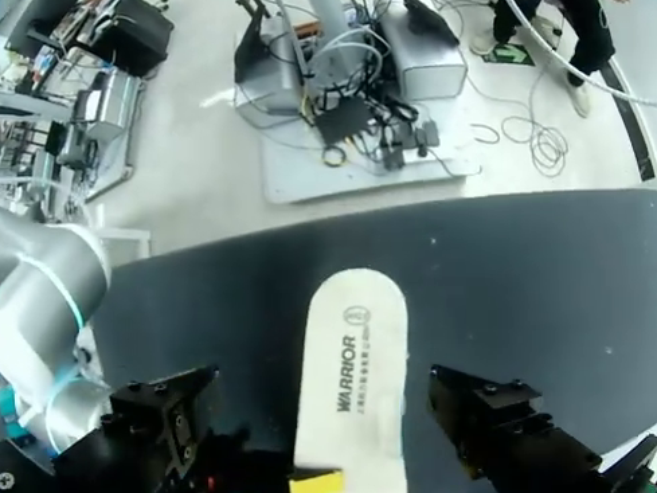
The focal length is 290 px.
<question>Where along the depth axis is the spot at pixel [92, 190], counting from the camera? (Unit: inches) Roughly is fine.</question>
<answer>56 inches</answer>
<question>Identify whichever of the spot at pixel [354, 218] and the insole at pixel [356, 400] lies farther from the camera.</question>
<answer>The spot at pixel [354, 218]</answer>
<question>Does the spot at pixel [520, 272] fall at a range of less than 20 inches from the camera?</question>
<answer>Yes</answer>
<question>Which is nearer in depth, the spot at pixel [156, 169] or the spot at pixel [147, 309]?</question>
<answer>The spot at pixel [147, 309]</answer>
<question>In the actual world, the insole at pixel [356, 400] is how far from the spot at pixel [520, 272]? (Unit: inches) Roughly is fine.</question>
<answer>9 inches</answer>
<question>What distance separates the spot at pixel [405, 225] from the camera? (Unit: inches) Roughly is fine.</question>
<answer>12 inches</answer>
